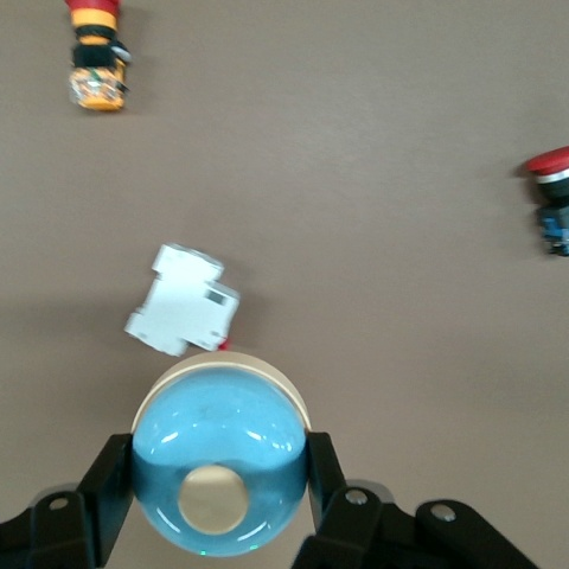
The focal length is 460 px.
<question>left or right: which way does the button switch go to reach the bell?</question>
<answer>right</answer>
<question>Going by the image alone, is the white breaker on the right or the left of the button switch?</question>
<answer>right</answer>
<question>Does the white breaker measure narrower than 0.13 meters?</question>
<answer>yes</answer>
